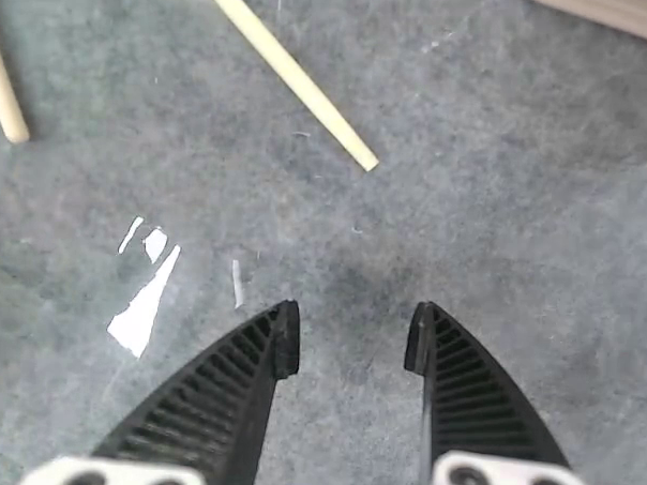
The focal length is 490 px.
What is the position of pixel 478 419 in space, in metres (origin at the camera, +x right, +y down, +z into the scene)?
(0.027, 0.031, 0.086)

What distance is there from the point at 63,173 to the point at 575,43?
0.484 feet

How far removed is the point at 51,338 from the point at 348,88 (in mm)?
119

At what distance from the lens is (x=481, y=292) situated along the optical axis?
143mm

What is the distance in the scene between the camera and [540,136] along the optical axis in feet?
0.44

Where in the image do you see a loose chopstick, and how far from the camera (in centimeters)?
[291,78], 13.2 centimeters

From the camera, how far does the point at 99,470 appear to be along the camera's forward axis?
0.07 m

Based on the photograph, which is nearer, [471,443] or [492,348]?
[471,443]

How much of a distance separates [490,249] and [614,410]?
0.06 metres

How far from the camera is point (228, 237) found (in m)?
0.14

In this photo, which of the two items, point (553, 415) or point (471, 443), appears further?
point (553, 415)

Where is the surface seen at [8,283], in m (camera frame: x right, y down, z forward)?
(-0.097, 0.013, 0.151)

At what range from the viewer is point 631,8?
118 mm

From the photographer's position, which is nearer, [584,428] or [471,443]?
[471,443]

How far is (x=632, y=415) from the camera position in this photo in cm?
14.8

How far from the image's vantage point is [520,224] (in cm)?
13.9

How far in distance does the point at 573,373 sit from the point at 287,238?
0.09 meters

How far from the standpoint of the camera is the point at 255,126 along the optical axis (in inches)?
5.41
